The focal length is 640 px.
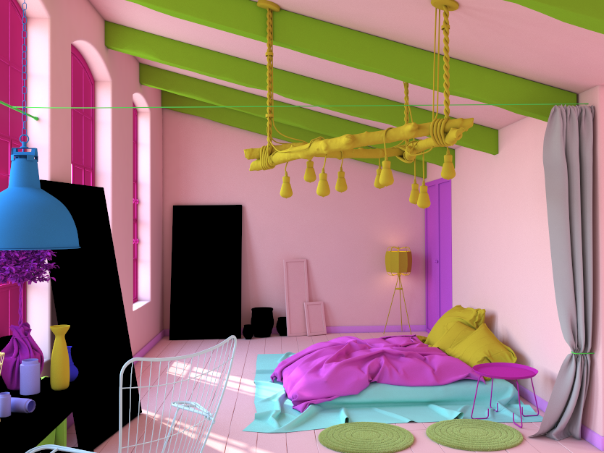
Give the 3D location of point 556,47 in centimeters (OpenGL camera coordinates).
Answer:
(183, 129, -455)

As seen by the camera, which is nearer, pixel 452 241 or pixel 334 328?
pixel 452 241

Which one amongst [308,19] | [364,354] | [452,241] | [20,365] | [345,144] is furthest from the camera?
[452,241]

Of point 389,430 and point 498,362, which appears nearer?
point 389,430

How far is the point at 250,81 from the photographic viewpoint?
7.29m

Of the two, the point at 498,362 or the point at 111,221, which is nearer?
the point at 498,362

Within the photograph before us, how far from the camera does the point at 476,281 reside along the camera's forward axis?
27.1ft

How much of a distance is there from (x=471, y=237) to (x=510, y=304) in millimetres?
1553

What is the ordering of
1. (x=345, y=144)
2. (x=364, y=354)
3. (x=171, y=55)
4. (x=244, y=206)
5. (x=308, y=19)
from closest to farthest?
(x=345, y=144) → (x=308, y=19) → (x=364, y=354) → (x=171, y=55) → (x=244, y=206)

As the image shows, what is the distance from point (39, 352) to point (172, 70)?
226 inches

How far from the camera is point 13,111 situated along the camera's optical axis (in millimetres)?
5273

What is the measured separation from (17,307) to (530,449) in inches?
170

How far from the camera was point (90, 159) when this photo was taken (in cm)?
743

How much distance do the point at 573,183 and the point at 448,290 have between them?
4.72 metres

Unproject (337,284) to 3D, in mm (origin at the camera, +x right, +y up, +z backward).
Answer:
(606, -989, -11025)

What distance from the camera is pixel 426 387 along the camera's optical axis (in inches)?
255

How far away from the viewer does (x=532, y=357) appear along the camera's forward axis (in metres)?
6.45

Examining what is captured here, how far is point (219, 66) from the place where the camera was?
23.9 ft

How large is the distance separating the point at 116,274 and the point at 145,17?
105 inches

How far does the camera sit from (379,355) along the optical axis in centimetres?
679

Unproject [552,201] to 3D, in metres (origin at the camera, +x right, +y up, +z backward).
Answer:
(2.05, 0.20, -5.20)

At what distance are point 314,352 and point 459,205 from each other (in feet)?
10.3

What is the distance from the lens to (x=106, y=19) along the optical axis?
283 inches
